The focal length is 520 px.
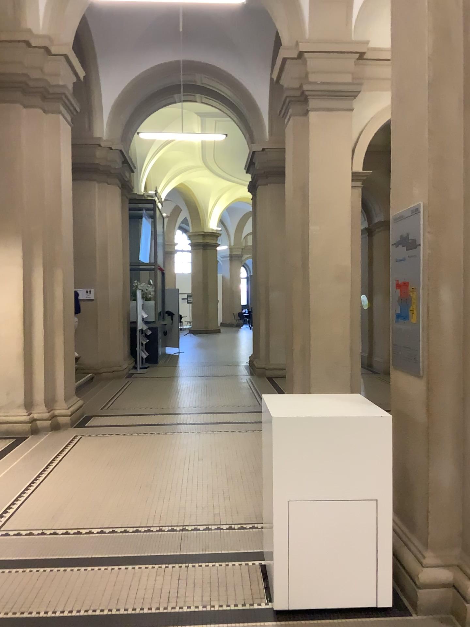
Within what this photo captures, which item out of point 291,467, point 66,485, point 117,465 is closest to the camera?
point 291,467

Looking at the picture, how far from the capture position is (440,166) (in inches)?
103

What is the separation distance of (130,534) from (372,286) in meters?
2.29

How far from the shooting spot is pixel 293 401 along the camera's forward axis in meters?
2.76

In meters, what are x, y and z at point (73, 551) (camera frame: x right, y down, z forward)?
(-1.00, 1.53, 3.26)

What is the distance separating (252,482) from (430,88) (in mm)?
3205

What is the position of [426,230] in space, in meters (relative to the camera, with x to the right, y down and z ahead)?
(0.98, -0.39, 2.66)

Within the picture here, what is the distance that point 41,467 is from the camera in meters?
4.68

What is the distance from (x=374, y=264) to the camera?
3.29 meters

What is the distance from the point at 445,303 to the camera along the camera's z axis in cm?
256

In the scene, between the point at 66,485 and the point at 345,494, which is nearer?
the point at 345,494

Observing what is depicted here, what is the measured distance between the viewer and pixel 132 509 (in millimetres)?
3887

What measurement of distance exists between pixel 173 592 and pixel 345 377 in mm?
1541

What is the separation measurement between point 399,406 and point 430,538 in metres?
0.71

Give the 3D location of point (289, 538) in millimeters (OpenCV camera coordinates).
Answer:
(273, 1155, 2594)

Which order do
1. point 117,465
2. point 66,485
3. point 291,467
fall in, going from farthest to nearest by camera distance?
point 117,465, point 66,485, point 291,467

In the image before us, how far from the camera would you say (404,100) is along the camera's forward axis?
2.94m

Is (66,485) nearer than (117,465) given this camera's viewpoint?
Yes

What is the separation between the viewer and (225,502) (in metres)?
3.99

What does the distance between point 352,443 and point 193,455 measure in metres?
2.68

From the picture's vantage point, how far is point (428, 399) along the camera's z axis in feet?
8.82

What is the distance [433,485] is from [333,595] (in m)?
0.75
